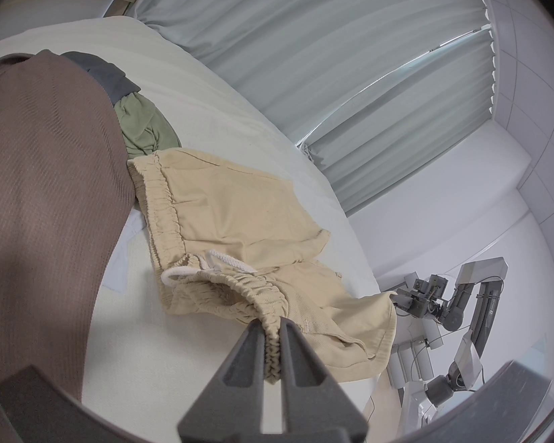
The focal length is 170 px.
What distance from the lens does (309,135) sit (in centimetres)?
131.6

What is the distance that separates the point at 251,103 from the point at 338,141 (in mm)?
770

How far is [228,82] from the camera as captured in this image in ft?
2.847

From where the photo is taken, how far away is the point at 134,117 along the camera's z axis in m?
0.155

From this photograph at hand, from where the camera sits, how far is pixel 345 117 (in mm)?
1195

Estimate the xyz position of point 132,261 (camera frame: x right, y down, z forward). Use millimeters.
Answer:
(-130, 35, 125)

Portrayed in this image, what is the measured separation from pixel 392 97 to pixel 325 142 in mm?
662

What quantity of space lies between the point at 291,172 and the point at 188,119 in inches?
18.57

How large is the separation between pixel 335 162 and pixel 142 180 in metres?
1.684

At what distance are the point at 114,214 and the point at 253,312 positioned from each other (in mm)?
136

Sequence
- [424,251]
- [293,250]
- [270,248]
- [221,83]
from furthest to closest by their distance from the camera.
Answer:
1. [424,251]
2. [221,83]
3. [293,250]
4. [270,248]

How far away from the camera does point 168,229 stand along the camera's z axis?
0.505ft

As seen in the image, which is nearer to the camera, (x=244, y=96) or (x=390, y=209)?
(x=244, y=96)

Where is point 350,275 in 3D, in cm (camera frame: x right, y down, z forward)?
(27.1, 19.7, 59.8)

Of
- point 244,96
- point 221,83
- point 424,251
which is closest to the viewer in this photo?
point 221,83

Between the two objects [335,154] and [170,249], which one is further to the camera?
[335,154]

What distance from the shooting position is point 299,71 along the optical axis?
891 mm

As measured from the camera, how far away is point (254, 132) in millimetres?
632

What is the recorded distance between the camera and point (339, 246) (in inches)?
26.54

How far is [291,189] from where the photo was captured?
553 millimetres

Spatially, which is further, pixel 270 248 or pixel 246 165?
pixel 246 165

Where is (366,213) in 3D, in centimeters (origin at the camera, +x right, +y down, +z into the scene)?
(115.8, -11.3, 211.4)

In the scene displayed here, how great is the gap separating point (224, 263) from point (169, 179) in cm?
11.0
